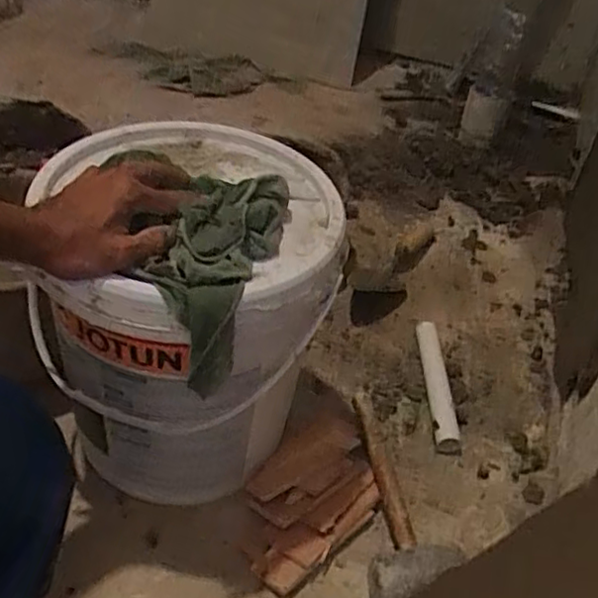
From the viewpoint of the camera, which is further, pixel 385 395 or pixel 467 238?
pixel 467 238

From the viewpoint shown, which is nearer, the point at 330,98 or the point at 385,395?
the point at 385,395

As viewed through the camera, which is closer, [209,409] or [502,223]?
[209,409]

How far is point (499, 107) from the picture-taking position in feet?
4.95

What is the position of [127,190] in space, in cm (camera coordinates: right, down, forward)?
(-14.9, -9.4, 57.7)

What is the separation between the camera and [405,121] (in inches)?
71.16

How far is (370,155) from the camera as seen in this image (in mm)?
1626

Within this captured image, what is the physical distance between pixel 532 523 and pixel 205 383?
0.27 meters

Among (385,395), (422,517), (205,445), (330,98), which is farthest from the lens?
(330,98)

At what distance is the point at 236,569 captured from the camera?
2.381ft

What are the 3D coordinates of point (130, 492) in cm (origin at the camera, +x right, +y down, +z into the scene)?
(-19.9, 22.8, 78.3)

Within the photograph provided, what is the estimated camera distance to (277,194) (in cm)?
65.9

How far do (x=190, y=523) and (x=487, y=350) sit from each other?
21.22 inches

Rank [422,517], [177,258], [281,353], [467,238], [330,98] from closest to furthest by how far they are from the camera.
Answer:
[177,258], [281,353], [422,517], [467,238], [330,98]

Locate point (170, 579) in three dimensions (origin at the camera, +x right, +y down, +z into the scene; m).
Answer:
(-0.139, 0.303, 0.718)

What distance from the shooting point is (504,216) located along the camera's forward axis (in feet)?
4.61

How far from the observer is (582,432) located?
2.692ft

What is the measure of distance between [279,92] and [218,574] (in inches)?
57.55

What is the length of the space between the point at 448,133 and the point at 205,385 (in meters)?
1.24

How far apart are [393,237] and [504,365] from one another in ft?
1.31

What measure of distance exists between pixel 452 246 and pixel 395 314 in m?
0.26

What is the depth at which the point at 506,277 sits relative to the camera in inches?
49.31

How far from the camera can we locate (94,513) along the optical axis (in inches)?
30.42
